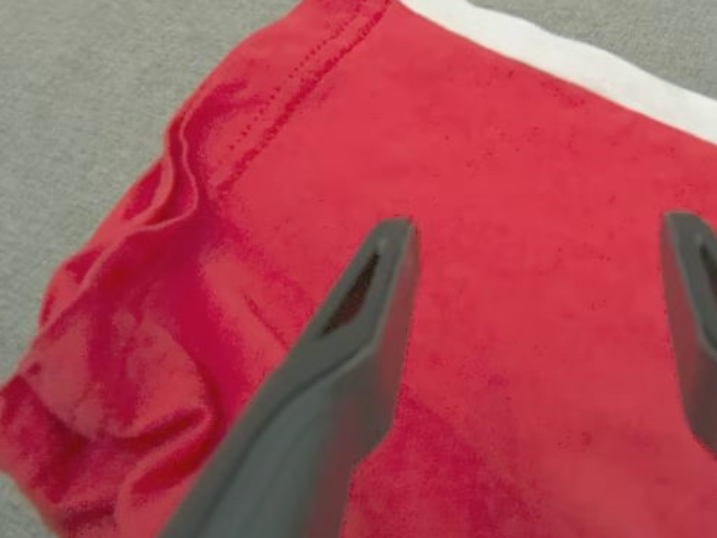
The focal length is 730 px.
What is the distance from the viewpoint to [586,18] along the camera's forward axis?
258mm

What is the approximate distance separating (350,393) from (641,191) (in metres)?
0.098

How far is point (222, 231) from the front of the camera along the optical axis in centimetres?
17.0

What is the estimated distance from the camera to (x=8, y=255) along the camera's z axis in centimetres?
26.5

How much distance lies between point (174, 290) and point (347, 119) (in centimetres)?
5.4

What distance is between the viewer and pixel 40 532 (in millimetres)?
203

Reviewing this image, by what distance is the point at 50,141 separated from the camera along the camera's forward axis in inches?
11.62

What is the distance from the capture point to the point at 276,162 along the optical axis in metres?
0.173

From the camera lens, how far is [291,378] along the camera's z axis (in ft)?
0.279

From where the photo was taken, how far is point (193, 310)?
0.171m

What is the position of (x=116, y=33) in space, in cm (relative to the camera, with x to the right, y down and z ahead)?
(-10.4, -10.4, 33.4)

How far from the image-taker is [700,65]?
0.744 feet

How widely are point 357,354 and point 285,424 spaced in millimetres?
12

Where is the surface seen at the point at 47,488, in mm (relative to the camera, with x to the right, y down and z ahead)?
(-60, 43, 165)

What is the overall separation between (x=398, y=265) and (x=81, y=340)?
0.304 feet

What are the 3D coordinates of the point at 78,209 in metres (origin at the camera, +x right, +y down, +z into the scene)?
(-0.092, -0.021, 0.267)
